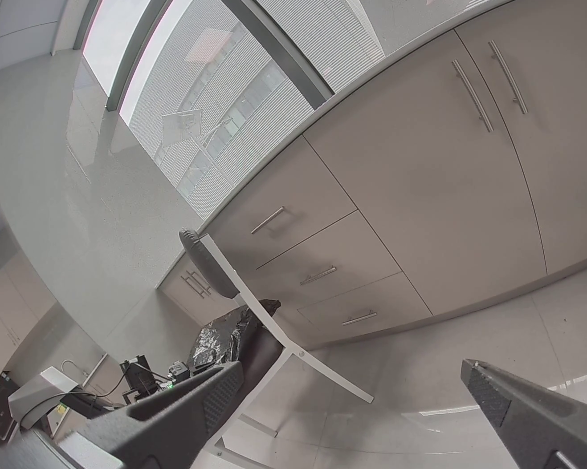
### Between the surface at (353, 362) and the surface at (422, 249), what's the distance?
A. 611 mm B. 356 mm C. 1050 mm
A. 611 mm

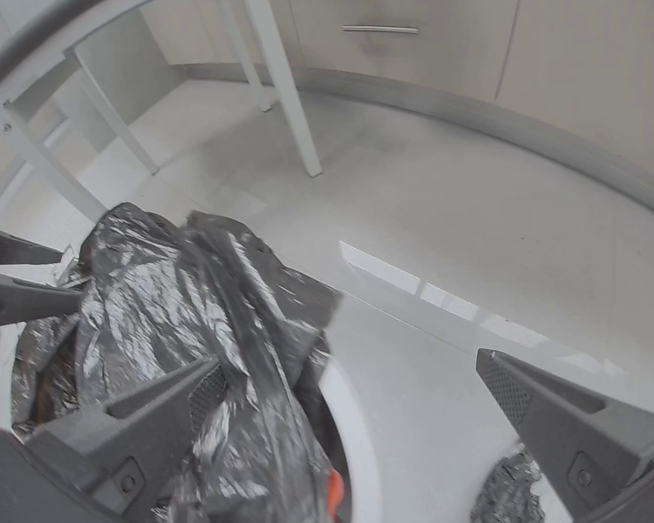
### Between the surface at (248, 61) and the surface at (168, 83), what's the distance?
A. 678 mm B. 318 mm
A. 678 mm

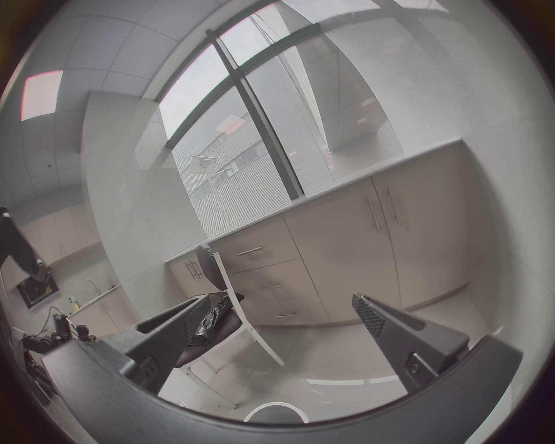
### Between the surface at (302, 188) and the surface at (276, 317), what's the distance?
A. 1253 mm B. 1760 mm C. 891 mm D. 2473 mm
C. 891 mm

